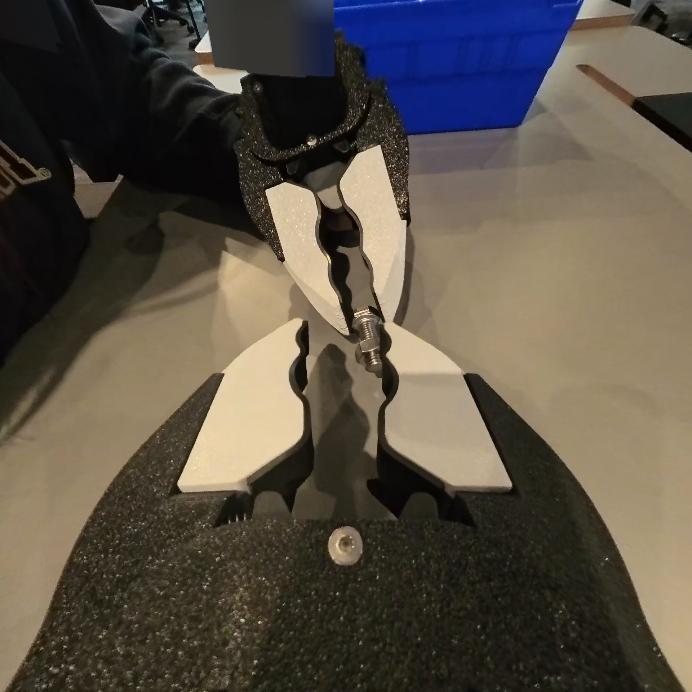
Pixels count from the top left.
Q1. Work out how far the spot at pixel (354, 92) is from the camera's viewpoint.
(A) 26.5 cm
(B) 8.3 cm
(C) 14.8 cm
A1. (C)

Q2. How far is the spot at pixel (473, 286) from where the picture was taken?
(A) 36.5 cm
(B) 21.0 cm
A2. (B)

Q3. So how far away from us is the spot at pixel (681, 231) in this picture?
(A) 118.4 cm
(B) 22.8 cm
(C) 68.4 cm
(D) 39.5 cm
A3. (B)

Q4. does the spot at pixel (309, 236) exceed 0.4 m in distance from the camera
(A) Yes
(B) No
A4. (B)

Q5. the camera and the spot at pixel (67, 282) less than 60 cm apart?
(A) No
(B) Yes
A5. (B)

